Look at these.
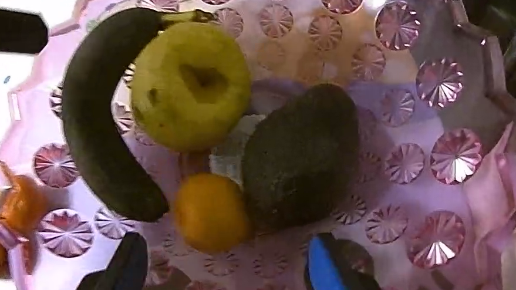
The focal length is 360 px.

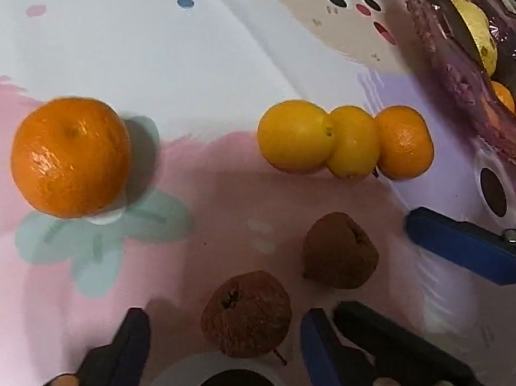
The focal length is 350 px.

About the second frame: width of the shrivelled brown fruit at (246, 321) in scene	3.1cm.
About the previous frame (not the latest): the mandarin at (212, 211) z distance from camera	17.1cm.
